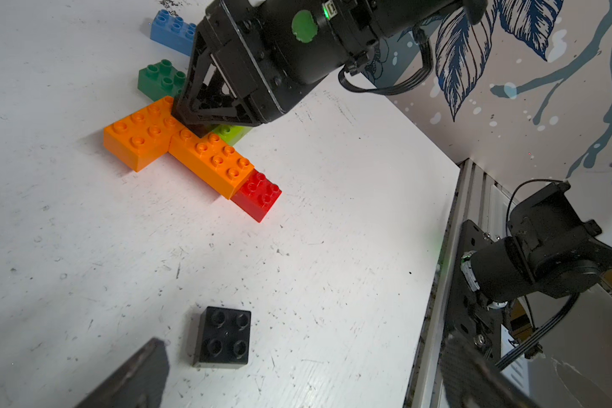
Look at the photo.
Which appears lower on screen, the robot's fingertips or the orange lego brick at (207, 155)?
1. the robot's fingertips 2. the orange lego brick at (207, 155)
1

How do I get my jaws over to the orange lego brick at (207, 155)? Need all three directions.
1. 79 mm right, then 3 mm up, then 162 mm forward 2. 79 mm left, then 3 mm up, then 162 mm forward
2

